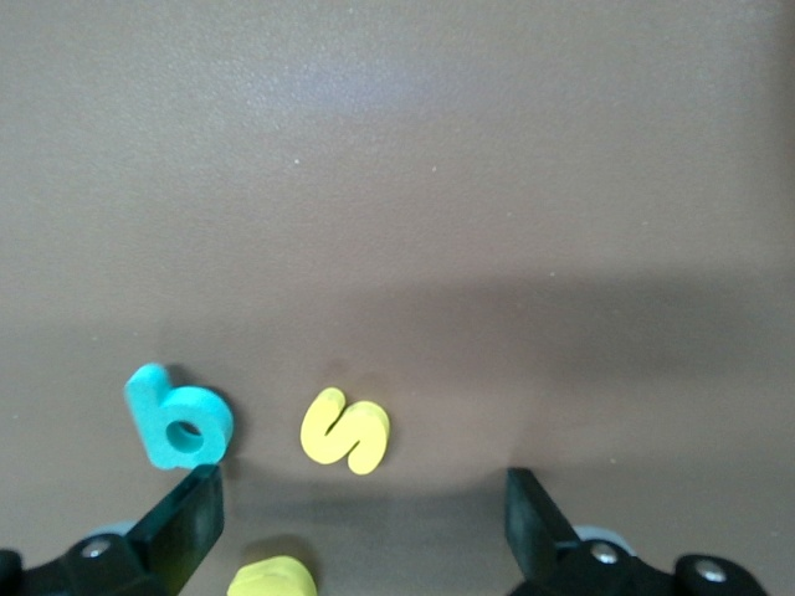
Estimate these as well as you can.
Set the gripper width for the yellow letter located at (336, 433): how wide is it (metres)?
0.017 metres
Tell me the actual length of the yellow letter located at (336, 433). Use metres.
0.025 metres
